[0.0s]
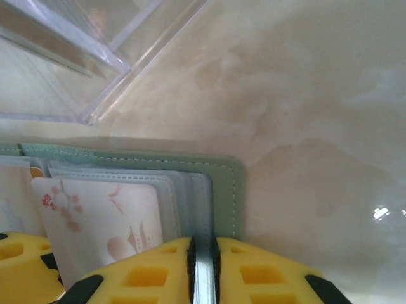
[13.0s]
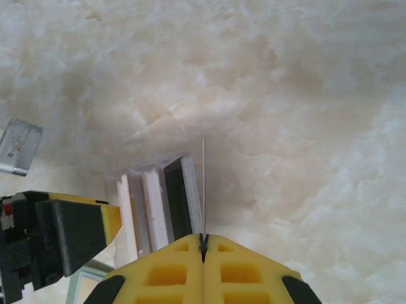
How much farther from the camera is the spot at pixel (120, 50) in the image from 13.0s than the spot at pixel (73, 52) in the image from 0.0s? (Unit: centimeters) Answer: 21.6 cm
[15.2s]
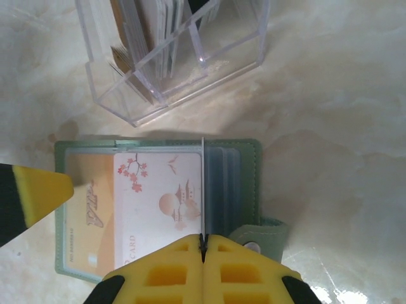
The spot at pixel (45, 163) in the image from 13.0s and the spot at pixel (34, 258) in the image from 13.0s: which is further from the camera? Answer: The spot at pixel (45, 163) in the image from 13.0s
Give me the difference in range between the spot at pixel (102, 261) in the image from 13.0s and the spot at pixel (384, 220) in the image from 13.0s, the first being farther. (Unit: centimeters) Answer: 8.3 cm
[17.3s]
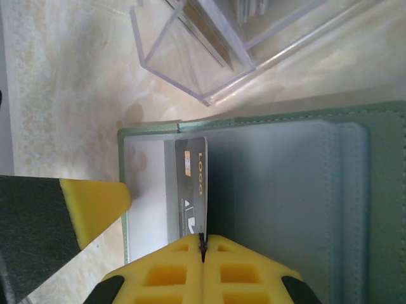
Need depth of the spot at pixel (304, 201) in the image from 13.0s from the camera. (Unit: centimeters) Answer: 22.6 cm
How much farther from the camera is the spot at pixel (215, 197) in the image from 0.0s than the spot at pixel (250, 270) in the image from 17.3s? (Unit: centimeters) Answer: 2.0 cm
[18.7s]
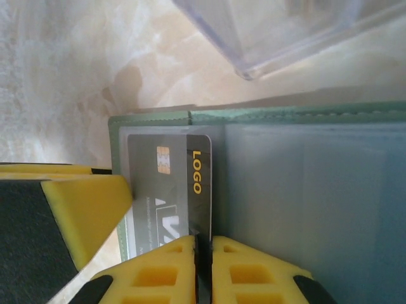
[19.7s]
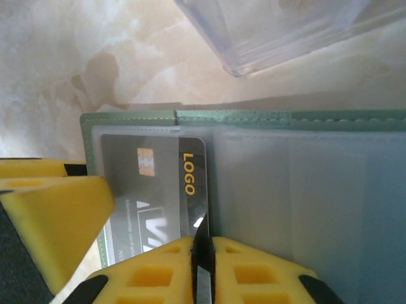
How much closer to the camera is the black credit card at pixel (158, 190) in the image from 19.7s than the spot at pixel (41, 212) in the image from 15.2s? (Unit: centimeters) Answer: 4.5 cm
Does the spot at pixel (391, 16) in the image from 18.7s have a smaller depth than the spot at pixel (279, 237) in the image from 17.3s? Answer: Yep
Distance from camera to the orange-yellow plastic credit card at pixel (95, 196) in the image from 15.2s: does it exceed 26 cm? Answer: Nope
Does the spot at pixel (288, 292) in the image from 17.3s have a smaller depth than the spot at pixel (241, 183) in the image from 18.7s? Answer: Yep
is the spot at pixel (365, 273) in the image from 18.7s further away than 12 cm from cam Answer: Nope
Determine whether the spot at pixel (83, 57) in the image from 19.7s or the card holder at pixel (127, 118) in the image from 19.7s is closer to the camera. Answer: The card holder at pixel (127, 118) in the image from 19.7s
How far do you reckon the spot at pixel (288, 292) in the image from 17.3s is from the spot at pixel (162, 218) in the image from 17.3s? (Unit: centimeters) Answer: 10.0 cm
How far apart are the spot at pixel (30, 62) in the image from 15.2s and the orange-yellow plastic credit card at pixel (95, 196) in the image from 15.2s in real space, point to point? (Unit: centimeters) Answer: 15.0 cm
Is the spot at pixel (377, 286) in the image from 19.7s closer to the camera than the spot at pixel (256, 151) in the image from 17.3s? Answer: Yep
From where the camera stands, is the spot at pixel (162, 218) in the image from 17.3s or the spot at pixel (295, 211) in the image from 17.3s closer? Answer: The spot at pixel (295, 211) in the image from 17.3s
